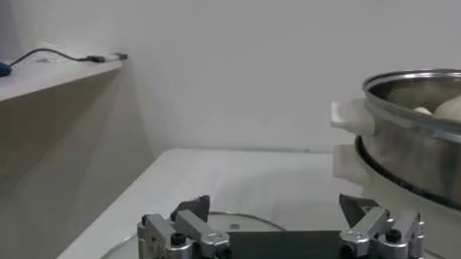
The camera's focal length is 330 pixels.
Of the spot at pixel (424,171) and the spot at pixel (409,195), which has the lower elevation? The spot at pixel (409,195).
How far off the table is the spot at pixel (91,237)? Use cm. ~0.0 centimeters.
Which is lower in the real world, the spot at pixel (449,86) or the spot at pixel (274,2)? The spot at pixel (449,86).
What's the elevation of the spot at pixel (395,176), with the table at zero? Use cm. ~15.2 centimeters.
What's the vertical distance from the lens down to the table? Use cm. ~30.1 centimeters.
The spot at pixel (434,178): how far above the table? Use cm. ~16.7 centimeters.
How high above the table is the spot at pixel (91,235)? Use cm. ~0.0 centimeters.
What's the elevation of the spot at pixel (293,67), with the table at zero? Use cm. ~18.9 centimeters.
